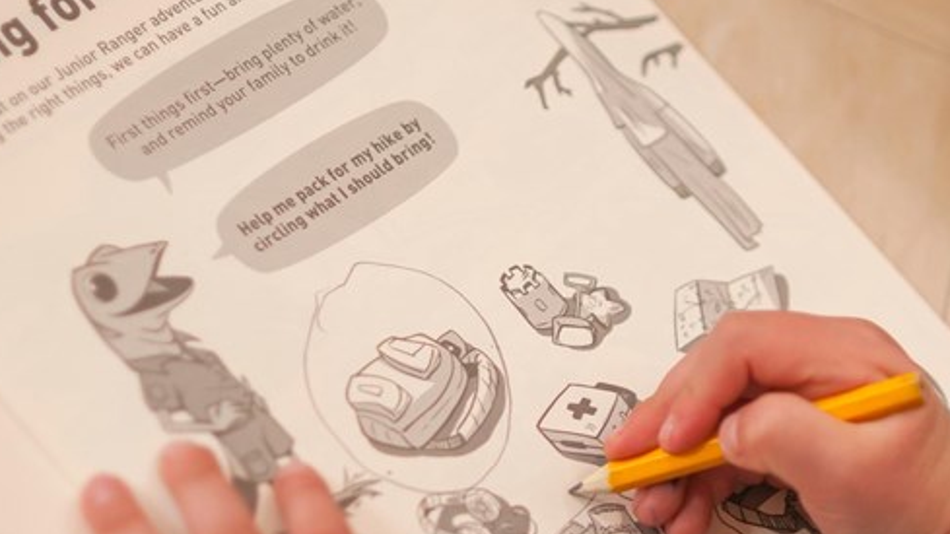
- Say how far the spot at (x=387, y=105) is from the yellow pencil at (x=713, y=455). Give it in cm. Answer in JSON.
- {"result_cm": 12.4}
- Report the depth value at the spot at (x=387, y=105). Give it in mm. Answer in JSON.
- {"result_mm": 489}
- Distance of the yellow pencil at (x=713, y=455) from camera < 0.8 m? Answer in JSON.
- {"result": true}
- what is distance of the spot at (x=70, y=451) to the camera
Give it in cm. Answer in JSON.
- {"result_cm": 44.8}
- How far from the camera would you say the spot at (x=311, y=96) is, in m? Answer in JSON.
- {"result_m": 0.489}
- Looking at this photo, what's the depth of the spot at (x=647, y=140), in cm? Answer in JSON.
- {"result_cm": 49.6}
